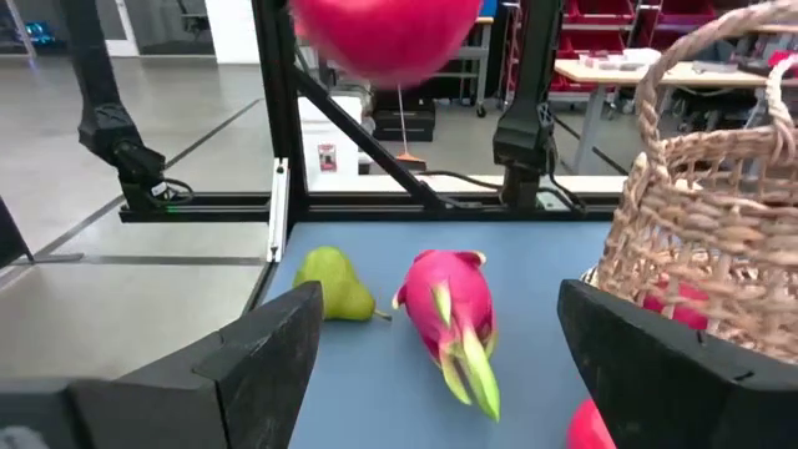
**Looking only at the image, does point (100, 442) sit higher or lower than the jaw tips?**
lower

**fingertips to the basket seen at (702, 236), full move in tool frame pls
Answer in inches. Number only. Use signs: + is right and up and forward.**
6.9, -1.4, 5.3

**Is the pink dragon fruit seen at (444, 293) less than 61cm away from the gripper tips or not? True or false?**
true

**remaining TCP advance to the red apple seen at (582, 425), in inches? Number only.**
5.1

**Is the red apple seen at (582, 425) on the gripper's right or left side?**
right

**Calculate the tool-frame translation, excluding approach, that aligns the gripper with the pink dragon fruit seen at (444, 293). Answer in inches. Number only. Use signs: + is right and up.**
1.1, -4.9

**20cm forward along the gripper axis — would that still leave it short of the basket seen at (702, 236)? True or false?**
false

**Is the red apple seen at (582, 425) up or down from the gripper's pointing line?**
down

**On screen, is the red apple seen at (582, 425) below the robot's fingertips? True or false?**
true

